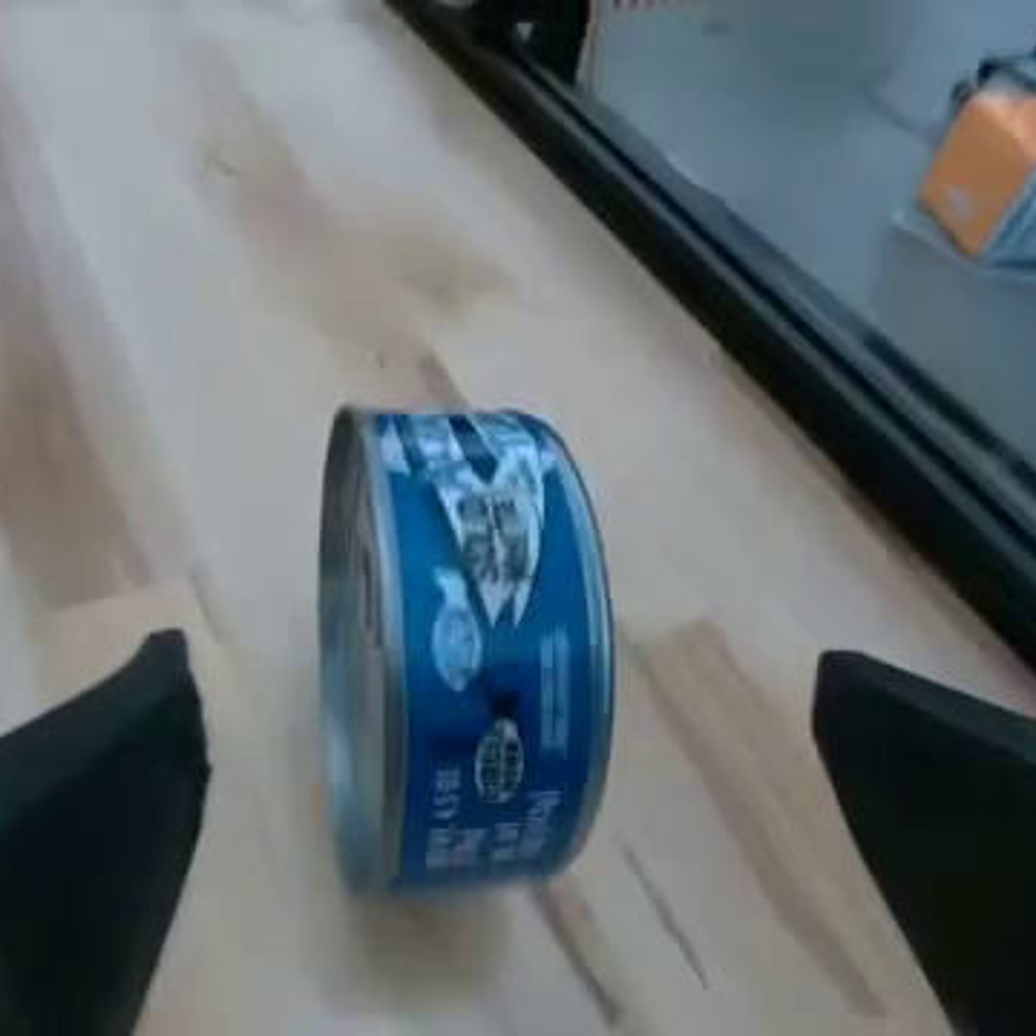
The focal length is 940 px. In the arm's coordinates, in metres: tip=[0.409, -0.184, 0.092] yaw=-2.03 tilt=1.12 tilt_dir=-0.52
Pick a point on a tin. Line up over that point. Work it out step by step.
Tin: at (470, 648)
Going straight down, the gripper lands at: (483, 813)
Error right in the image ≈ -0.004 m
Error up in the image ≈ 0.016 m
Image right, in the arm's axes = (cos(yaw), sin(yaw)) = (cos(-2.03), sin(-2.03)) = (-0.443, -0.896)
Image up, in the arm's axes = (-sin(yaw), cos(yaw)) = (0.896, -0.443)
Move = error right × image right + error up × image up = -0.004 × (-0.443, -0.896) + 0.016 × (0.896, -0.443) = (0.016, -0.004) m
Target = tip + move = (0.409, -0.184) + (0.016, -0.004) = (0.425, -0.188) m
Length of the move = √(0.016² + (-0.004)²) = 0.016 m
Lined up before moving (within 0.02 m)? 0.016 < 0.02, so yes
